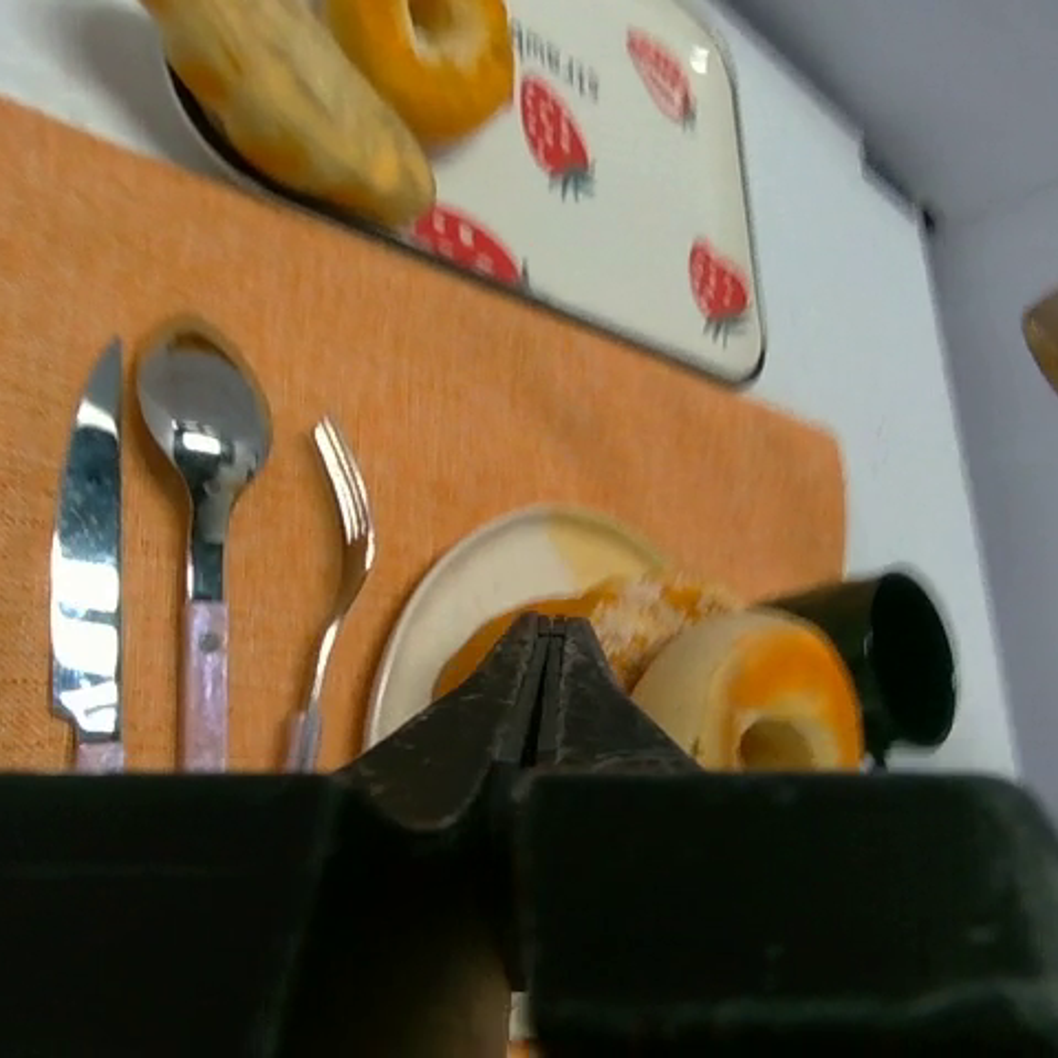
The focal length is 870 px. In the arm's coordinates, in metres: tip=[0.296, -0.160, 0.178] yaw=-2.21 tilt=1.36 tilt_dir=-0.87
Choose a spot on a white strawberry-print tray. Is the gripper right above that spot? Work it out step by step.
White strawberry-print tray: at (596, 199)
Going straight down, the gripper lands at: (190, 724)
Offset right in the image ~ 0.164 m
Offset up in the image ~ 0.299 m
Image right, in the arm's axes = (cos(yaw), sin(yaw)) = (cos(-2.21), sin(-2.21)) = (-0.597, -0.803)
Image up, in the arm's axes = (-sin(yaw), cos(yaw)) = (0.803, -0.597)
Move = offset right * image right + offset up * image up = 0.164 * (-0.597, -0.803) + 0.299 * (0.803, -0.597) = (0.142, -0.310) m
New position = tip + move = (0.296, -0.160) + (0.142, -0.310) = (0.438, -0.470) m
Distance to move = sqrt(0.142**2 + (-0.310)**2) = 0.341 m
Lined up (within 0.02 m)? 0.341 >= 0.02, so no
